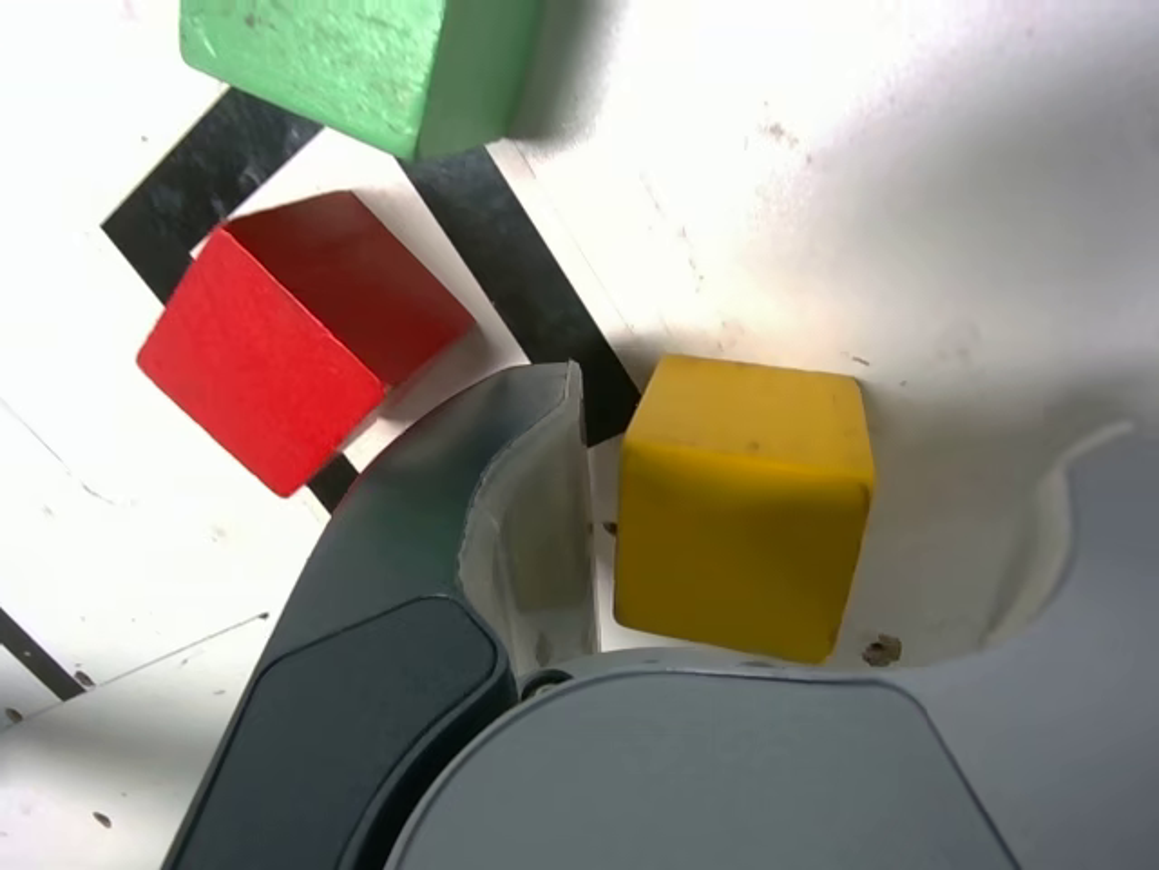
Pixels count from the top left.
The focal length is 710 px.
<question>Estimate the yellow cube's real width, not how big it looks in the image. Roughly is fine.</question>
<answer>39 millimeters.</answer>
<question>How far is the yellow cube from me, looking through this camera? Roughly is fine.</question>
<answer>113 millimeters.</answer>
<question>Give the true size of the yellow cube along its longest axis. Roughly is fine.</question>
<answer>55 millimeters.</answer>
